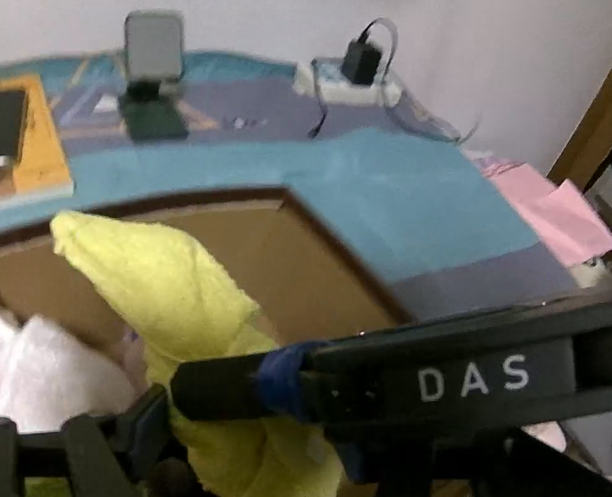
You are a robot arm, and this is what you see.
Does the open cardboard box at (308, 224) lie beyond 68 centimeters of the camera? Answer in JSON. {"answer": false}
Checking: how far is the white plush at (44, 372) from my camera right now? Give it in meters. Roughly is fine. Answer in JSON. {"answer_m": 0.17}
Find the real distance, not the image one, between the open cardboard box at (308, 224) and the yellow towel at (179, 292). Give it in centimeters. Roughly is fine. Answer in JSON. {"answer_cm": 15}
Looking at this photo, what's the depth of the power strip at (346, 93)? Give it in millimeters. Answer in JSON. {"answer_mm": 648}
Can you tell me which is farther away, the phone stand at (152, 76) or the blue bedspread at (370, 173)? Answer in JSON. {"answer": "blue bedspread"}
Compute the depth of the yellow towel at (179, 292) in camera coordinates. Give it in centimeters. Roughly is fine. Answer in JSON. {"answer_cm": 14}
